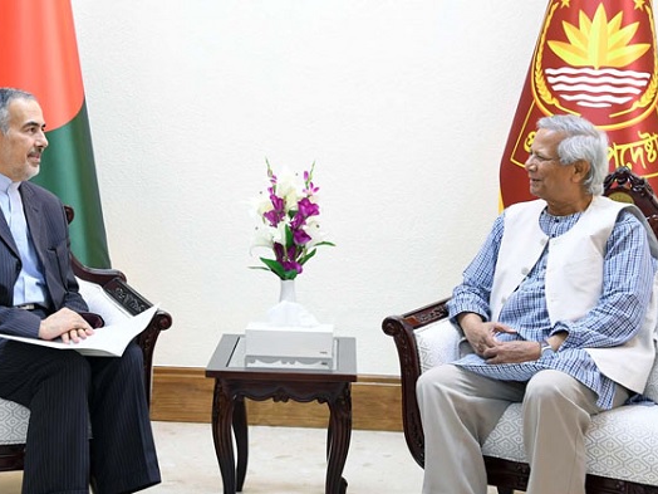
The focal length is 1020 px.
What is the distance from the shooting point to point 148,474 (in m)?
3.11

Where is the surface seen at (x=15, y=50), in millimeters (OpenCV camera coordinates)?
(-1207, -755, 3905)

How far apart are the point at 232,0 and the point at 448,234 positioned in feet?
4.48

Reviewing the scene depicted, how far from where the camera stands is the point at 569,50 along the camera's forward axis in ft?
12.3

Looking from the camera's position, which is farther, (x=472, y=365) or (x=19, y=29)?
(x=19, y=29)

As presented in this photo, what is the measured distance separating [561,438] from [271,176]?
1207 millimetres

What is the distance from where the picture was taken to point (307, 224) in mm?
3265

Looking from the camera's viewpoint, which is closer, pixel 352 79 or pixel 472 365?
pixel 472 365

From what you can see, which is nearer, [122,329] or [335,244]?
[122,329]

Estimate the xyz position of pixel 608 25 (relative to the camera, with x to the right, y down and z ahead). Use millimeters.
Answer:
(1006, -796, 3729)

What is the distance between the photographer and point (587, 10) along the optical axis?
3.75 meters

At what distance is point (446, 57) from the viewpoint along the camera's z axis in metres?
4.34

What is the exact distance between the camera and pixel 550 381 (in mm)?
2920

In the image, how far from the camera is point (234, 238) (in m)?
4.48

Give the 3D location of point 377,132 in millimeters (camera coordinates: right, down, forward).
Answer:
(206, -488, 4386)

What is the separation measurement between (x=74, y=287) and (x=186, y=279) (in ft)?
3.55

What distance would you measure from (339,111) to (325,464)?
58.4 inches

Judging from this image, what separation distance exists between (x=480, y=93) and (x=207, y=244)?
1340 millimetres

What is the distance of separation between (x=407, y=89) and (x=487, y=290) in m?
1.24

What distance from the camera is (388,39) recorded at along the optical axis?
435 cm

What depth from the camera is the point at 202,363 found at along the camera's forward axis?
457cm
